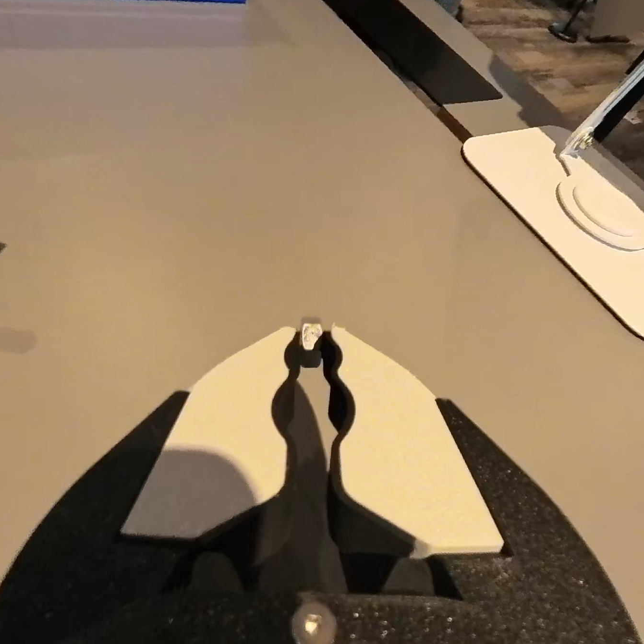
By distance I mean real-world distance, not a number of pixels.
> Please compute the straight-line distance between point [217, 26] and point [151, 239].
distance from point [217, 26] to point [151, 239] is roughly 266 millimetres
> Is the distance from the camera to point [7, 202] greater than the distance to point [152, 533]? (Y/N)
Y
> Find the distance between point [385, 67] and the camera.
The z-distance from the camera to point [385, 67] is 407 millimetres.
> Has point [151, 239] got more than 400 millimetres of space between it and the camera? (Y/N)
N
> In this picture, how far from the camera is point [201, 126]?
The camera depth at point [201, 126] is 284 millimetres.
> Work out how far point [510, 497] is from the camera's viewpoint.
Along the camera's viewing axis, point [510, 497] is 68 millimetres out.
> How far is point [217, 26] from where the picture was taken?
Point [217, 26] sits 371 millimetres from the camera.
